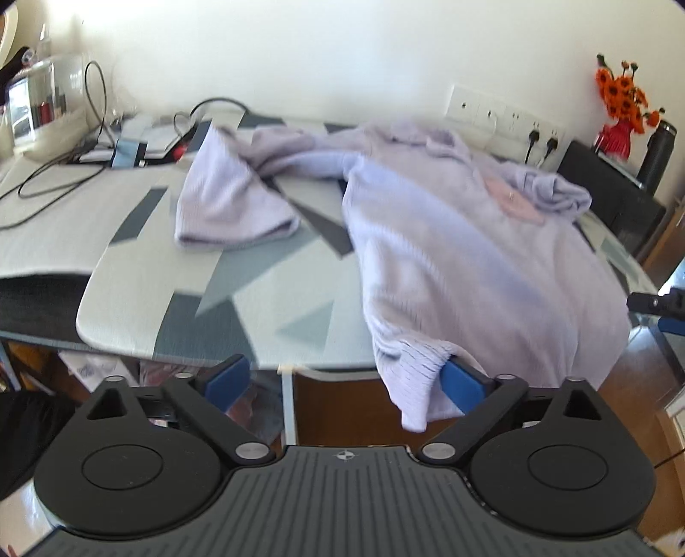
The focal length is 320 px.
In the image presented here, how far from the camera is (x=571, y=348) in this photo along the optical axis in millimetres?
255

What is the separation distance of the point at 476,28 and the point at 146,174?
30.25 inches

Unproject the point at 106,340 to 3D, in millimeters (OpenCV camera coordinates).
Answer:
(-190, 47, 200)

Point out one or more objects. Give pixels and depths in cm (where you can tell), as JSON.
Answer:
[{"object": "dark bottle", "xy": [657, 154]}, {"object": "red vase", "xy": [616, 141]}, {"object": "bench", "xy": [129, 291], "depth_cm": 23.6}, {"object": "black box", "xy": [608, 189], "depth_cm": 62.1}]

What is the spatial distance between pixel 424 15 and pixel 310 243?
2.023ft

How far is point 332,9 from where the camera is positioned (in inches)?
19.15

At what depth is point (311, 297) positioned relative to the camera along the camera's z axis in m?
0.29

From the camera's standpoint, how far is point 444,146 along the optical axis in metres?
0.56

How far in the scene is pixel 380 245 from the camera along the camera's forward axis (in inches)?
12.75

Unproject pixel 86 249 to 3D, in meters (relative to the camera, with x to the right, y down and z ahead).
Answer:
(-0.268, -0.034, 0.250)

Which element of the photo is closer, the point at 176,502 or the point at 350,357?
the point at 176,502

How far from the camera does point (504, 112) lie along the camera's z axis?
69.8cm

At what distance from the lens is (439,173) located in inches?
19.86

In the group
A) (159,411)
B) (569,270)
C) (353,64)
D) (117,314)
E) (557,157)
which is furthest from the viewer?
(557,157)

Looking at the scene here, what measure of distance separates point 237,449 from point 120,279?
0.26 meters

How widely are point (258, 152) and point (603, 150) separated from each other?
961 millimetres

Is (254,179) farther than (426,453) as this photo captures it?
Yes

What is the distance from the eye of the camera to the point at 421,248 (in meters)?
0.34
